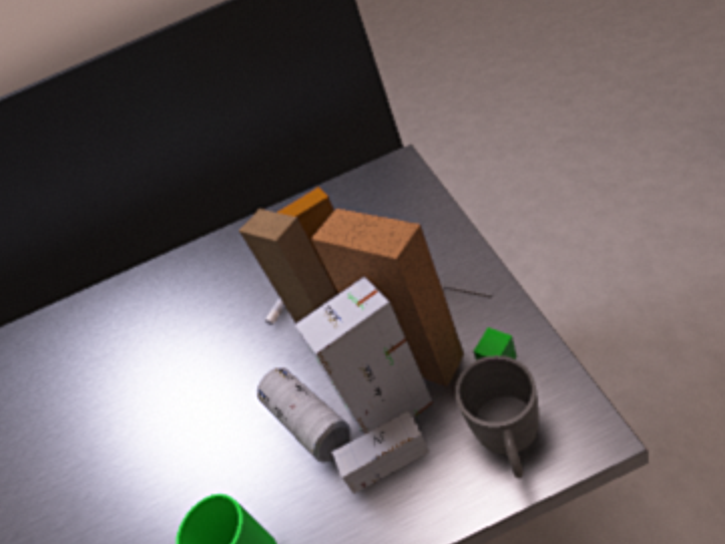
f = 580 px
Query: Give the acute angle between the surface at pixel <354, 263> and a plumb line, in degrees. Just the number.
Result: 0
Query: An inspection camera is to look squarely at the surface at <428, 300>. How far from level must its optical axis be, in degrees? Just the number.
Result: 0
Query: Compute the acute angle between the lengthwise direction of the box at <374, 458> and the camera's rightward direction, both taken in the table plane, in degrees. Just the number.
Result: 21
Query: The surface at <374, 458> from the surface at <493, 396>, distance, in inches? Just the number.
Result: 6
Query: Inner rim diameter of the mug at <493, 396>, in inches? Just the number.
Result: 3
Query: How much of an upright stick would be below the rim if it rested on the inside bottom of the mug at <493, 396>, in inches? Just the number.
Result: 3
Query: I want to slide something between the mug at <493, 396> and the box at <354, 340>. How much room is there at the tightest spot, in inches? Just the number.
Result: 2
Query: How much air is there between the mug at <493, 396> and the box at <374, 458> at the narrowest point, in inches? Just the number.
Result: 2
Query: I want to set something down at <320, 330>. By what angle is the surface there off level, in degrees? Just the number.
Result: 0
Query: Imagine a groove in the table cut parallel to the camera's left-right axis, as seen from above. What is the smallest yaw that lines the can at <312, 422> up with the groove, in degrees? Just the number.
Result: 47
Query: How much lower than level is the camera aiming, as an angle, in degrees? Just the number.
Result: 43
